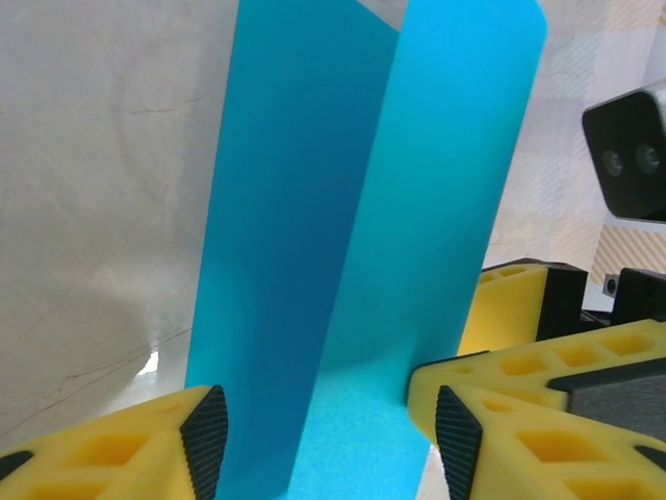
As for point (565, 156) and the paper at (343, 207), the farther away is point (565, 156).
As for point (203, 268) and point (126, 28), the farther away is point (203, 268).
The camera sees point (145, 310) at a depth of 4 inches.
